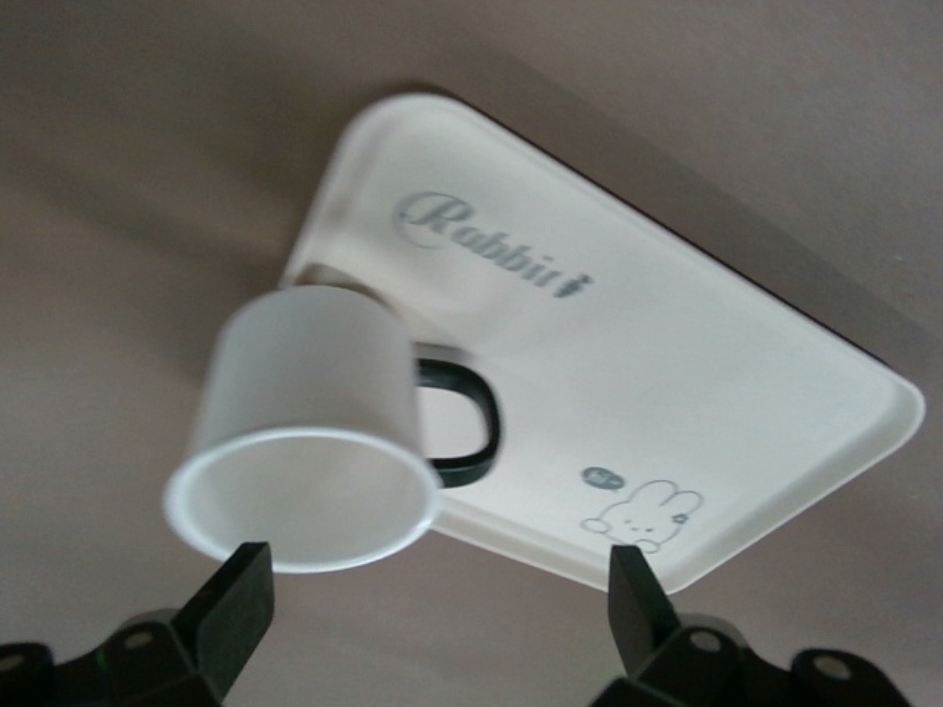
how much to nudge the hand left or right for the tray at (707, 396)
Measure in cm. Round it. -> 13cm right.
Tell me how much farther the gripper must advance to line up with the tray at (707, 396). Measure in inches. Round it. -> Around 5in.
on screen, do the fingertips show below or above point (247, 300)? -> Below.
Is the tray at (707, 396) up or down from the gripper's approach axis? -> Up.
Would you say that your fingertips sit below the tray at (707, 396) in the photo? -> Yes.
